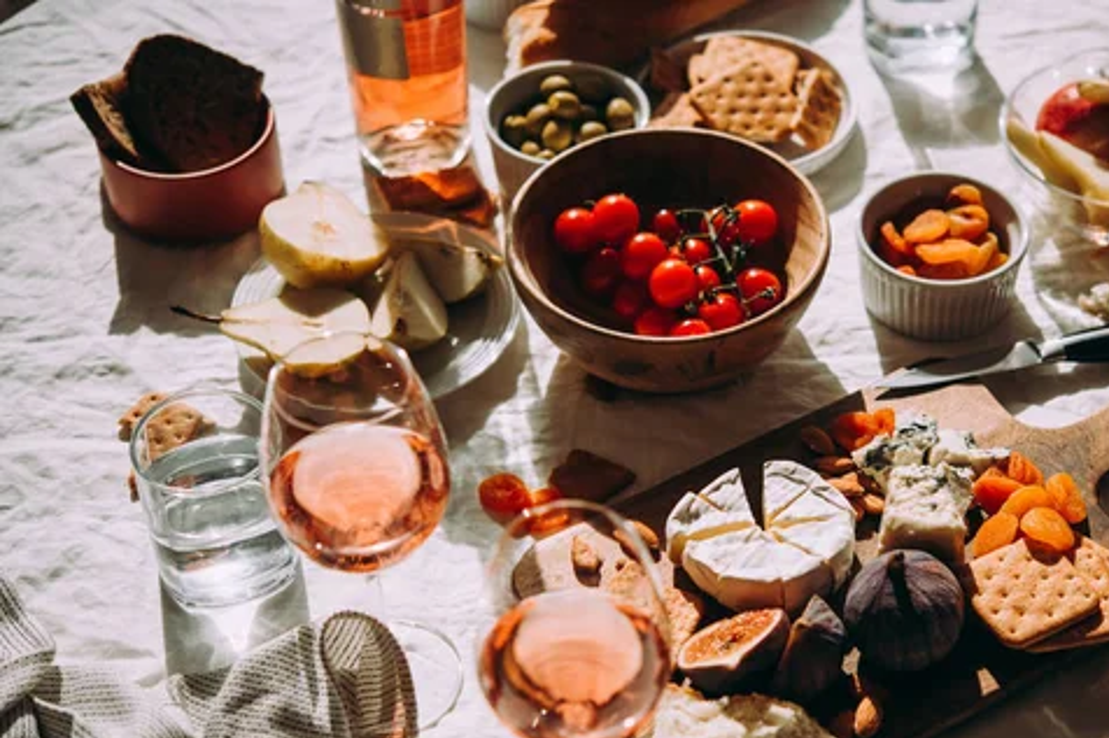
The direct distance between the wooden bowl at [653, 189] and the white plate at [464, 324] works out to 0.133 meters.
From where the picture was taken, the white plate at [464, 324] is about 1.214 meters away.
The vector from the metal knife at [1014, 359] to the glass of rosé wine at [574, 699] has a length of 0.395 meters.
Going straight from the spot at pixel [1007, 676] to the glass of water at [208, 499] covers 0.406 meters.
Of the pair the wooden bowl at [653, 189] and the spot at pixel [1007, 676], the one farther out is the wooden bowl at [653, 189].
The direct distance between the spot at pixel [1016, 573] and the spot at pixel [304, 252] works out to 0.419 meters.
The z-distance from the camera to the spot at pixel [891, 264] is 1.226 meters.
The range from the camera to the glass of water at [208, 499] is 1.091 meters.
